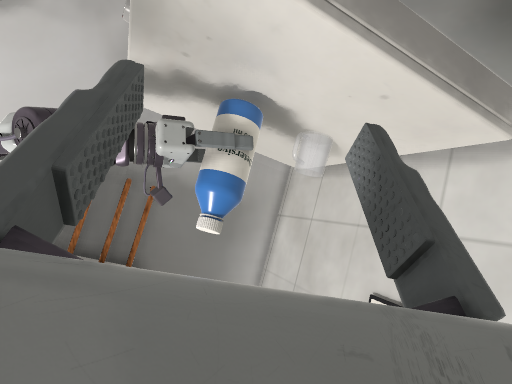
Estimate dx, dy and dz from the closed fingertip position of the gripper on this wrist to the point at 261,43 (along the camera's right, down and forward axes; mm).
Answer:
(7, -156, 255)

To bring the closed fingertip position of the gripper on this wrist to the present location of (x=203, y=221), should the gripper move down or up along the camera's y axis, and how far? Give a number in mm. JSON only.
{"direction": "down", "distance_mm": 81}

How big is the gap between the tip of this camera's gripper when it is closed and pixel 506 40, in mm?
296

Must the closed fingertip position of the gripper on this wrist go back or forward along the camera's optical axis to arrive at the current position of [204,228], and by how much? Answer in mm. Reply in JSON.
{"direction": "forward", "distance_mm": 328}

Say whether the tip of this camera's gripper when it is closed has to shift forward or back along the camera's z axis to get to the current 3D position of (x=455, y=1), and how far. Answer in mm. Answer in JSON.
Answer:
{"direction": "forward", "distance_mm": 121}

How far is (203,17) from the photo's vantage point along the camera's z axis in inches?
14.87

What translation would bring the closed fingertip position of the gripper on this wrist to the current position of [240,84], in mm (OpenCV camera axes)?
(-26, -149, 384)

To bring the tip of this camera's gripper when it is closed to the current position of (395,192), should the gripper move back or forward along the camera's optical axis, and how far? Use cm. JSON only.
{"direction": "back", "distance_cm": 3.2}

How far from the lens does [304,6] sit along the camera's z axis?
0.316 m

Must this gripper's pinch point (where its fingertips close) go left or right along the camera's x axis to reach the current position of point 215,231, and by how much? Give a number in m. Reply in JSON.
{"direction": "left", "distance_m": 0.062}

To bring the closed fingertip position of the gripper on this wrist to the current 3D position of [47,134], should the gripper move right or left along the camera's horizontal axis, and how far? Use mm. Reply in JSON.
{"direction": "left", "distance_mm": 54}

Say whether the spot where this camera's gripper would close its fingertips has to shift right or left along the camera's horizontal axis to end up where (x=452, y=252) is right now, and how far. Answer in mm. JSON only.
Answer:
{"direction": "right", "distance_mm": 57}

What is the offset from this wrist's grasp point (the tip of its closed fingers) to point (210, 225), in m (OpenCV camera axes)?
(-0.070, 0.086, 0.329)

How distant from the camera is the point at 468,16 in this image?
274mm

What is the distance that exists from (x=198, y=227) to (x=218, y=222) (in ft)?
0.103

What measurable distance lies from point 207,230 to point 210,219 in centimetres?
2.1

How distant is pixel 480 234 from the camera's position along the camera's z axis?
49.7 cm

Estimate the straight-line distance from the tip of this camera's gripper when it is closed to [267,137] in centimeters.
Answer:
63.4

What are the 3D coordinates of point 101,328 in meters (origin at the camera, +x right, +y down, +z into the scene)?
(-0.020, 0.017, 0.039)

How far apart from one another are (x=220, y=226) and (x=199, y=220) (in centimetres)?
3.4
